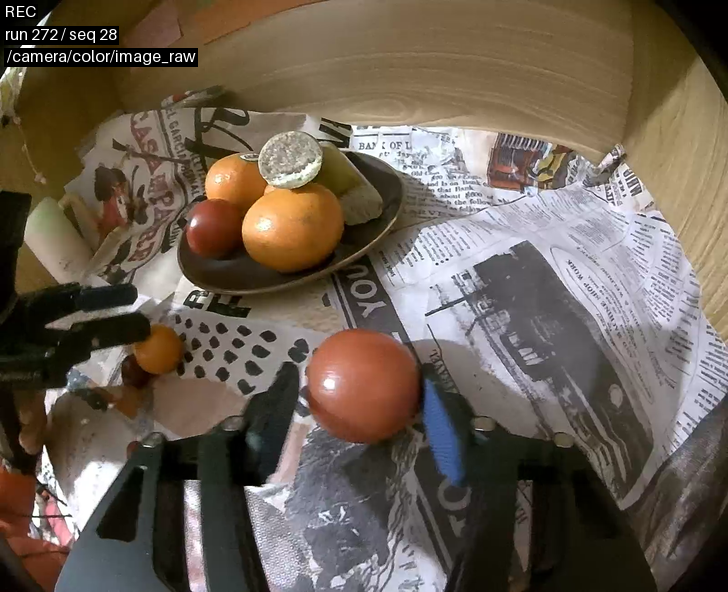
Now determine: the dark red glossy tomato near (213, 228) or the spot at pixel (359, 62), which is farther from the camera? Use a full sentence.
Of the dark red glossy tomato near (213, 228) and the spot at pixel (359, 62), the one with the larger depth is the spot at pixel (359, 62).
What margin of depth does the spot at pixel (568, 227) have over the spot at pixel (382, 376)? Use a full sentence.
The distance from the camera to the spot at pixel (568, 227) exceeds that to the spot at pixel (382, 376) by 9.3 centimeters.
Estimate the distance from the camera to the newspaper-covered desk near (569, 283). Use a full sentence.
Looking through the camera, the newspaper-covered desk near (569, 283) is about 14.8 centimeters away.
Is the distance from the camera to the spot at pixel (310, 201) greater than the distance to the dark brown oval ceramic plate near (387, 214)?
No
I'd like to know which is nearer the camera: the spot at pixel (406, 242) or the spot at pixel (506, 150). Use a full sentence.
Depth-wise, of the spot at pixel (406, 242) and the spot at pixel (506, 150), the nearer is the spot at pixel (406, 242).
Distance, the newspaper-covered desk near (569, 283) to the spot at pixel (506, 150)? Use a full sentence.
Taking depth into account, the newspaper-covered desk near (569, 283) and the spot at pixel (506, 150) are 18.1 centimeters apart.
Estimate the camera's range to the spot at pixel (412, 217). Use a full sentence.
In this image, the depth of the spot at pixel (412, 217) is roughly 20.7 centimeters.
